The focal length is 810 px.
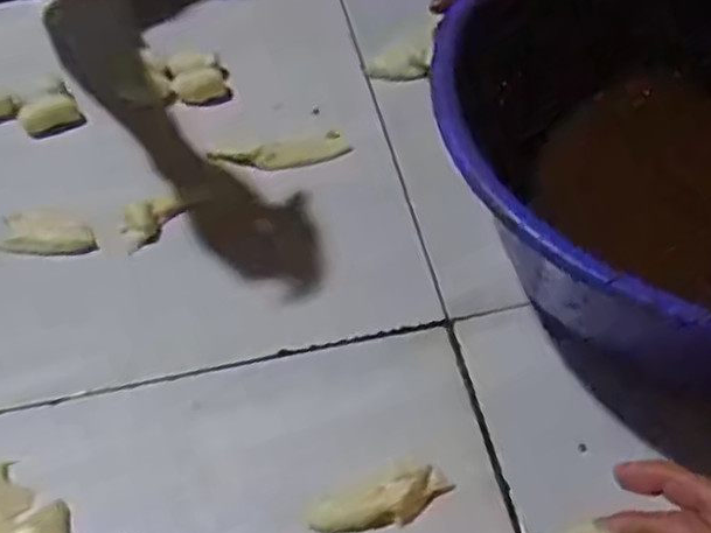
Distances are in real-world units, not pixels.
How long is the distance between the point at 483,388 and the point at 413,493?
0.095 meters

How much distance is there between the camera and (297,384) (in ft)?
1.891

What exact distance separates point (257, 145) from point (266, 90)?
8.0cm

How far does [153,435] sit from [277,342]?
0.341ft

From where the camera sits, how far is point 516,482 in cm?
50.3

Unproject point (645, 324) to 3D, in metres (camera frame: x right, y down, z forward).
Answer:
(0.253, 0.051, 0.689)

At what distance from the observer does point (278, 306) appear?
60.1 cm

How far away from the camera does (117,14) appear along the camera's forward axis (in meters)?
0.847

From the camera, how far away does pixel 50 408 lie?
0.563m

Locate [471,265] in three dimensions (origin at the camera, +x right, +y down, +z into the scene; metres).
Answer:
(0.088, -0.001, 0.608)

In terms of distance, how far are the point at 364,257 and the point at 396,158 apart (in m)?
0.111

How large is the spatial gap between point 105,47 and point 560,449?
23.35 inches

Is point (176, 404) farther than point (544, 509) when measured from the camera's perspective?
Yes

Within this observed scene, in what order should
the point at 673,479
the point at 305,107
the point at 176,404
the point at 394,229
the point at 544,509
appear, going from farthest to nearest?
the point at 305,107
the point at 394,229
the point at 176,404
the point at 544,509
the point at 673,479

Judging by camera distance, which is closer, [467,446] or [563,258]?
[563,258]

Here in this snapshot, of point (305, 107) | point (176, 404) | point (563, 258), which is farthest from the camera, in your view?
point (305, 107)

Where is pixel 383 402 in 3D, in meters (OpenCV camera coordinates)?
(0.021, 0.098, 0.582)

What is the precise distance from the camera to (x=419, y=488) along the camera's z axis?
487 millimetres

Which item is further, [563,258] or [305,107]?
[305,107]

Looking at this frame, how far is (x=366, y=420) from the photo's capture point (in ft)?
1.900

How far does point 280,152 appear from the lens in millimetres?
709

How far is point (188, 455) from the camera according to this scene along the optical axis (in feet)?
1.781

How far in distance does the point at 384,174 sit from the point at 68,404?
0.988ft
